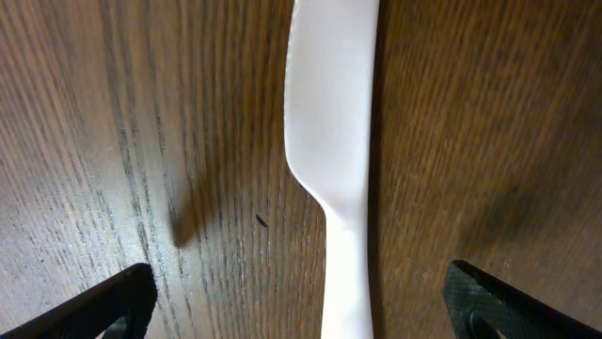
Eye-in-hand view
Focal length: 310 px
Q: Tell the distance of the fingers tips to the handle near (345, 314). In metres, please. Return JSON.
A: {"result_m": 0.031}
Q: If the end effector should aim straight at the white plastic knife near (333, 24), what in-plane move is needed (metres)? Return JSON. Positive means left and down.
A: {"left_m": -0.008, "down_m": -0.071}
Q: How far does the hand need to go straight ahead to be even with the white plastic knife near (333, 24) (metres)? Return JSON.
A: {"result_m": 0.008}
